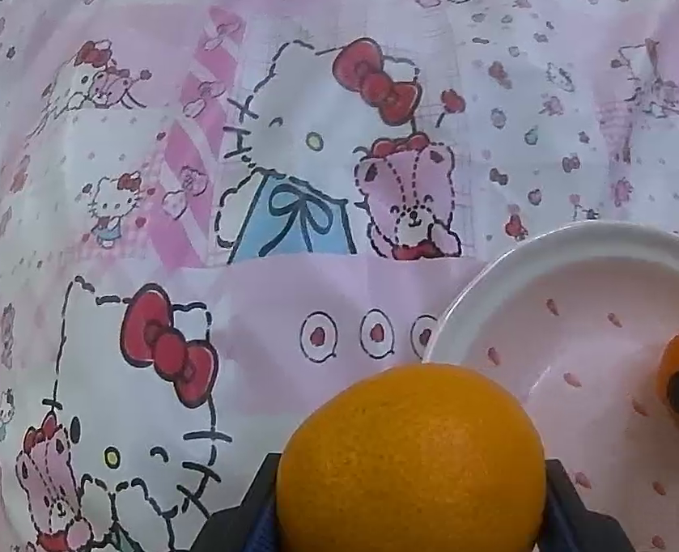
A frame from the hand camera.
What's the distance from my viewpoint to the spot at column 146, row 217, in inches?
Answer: 7.8 in
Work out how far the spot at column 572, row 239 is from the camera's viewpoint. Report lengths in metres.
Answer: 0.194 m
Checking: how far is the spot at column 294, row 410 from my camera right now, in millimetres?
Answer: 178 mm
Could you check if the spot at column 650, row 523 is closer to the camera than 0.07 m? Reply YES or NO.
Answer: NO
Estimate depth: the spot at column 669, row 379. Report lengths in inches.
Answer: 6.6 in
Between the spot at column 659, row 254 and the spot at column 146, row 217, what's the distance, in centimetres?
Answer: 22.5 cm
